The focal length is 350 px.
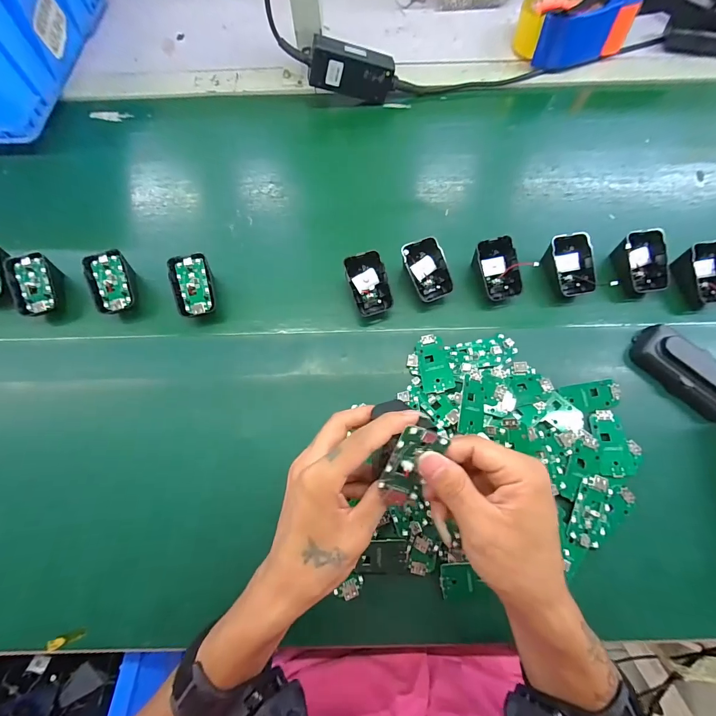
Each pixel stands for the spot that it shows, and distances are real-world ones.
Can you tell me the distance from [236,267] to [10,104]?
0.40 m

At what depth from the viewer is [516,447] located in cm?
33.6

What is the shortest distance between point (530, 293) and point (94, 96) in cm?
71.4

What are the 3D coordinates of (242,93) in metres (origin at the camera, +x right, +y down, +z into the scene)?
(-0.179, -0.412, 0.544)

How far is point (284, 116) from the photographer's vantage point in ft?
1.76

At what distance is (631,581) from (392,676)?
9.58 inches

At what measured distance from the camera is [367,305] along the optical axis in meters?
0.41

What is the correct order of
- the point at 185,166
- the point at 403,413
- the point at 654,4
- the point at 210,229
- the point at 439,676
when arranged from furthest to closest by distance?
the point at 654,4, the point at 185,166, the point at 210,229, the point at 439,676, the point at 403,413

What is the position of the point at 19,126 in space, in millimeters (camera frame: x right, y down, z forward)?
(-477, -325, 493)

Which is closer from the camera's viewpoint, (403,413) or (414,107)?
(403,413)

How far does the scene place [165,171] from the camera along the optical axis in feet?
1.63

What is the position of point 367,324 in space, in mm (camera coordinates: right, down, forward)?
(11, -40, 422)

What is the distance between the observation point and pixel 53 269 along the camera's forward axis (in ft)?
1.38

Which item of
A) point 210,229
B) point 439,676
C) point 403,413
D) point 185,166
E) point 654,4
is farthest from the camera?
point 654,4

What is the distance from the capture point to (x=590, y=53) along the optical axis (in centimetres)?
53.5

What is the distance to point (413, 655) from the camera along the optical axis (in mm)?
355

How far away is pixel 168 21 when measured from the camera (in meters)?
0.61

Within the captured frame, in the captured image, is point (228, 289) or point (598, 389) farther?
point (228, 289)

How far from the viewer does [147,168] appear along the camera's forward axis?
50.3cm

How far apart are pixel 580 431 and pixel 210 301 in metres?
0.41

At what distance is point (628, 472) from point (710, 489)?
98 mm

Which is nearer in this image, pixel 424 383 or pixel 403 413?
pixel 403 413

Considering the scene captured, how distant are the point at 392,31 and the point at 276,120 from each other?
262 mm
